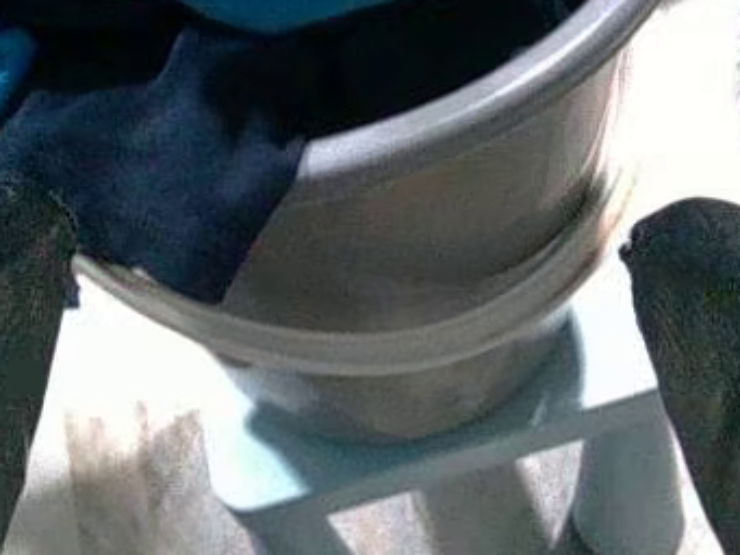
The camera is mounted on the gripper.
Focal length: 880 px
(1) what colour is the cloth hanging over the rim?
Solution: It's dark navy blue.
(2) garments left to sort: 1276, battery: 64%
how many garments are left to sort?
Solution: 1276 garments
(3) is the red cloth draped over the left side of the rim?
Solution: There's a cloth draped there, but it's dark blue, not red.
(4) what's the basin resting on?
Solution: It's sitting on a pale stool.
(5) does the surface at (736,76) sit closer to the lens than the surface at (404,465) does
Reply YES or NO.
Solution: NO
